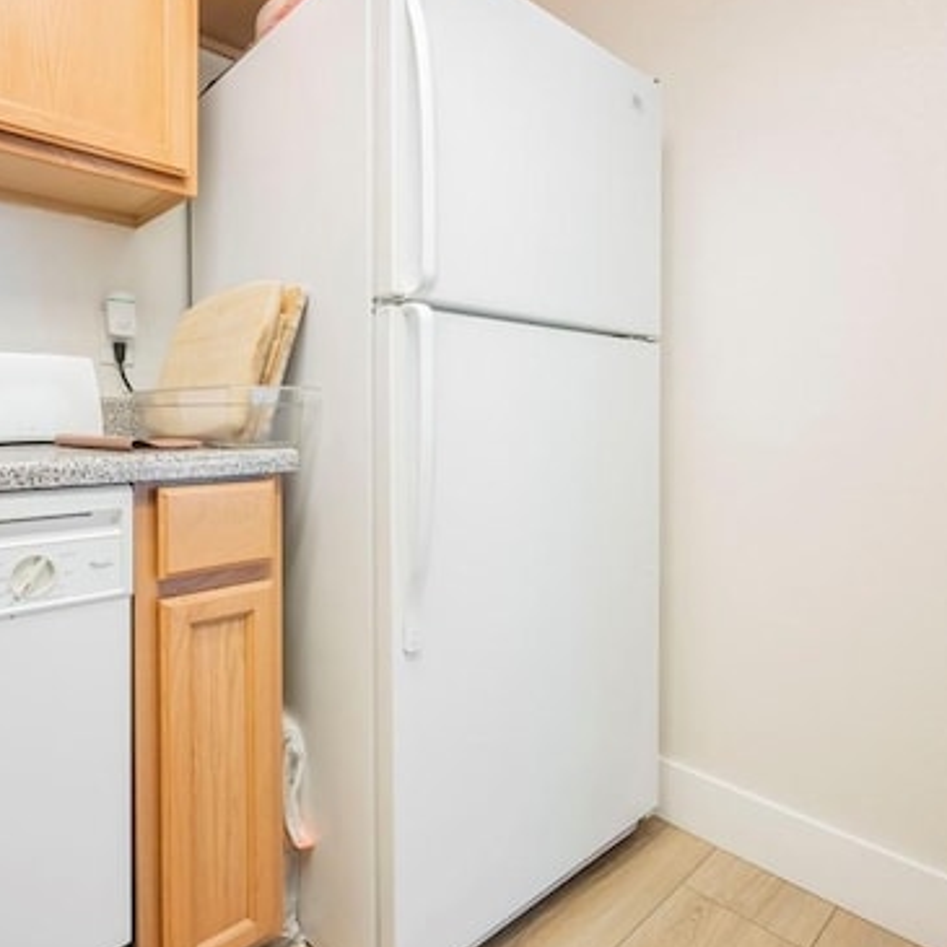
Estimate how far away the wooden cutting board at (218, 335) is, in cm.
118.0
